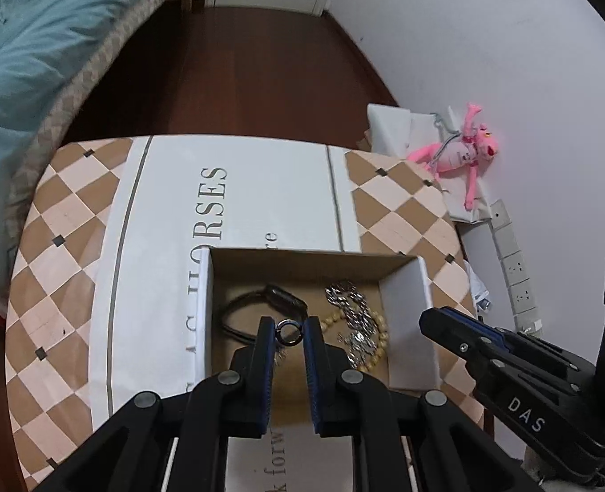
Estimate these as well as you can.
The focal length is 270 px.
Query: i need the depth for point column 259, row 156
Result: 31.0 cm.
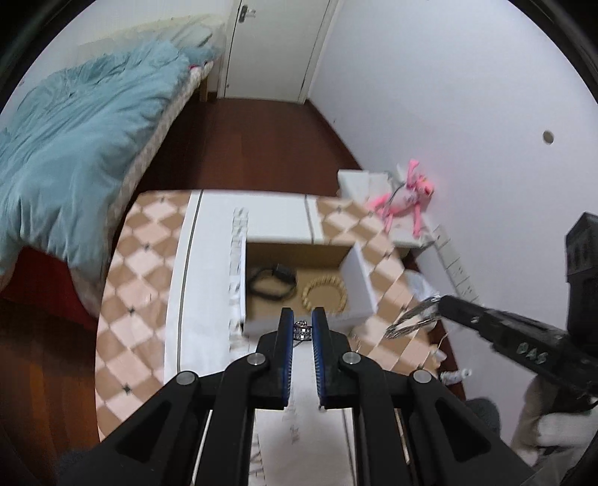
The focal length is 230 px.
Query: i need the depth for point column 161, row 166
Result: 109.4 cm.
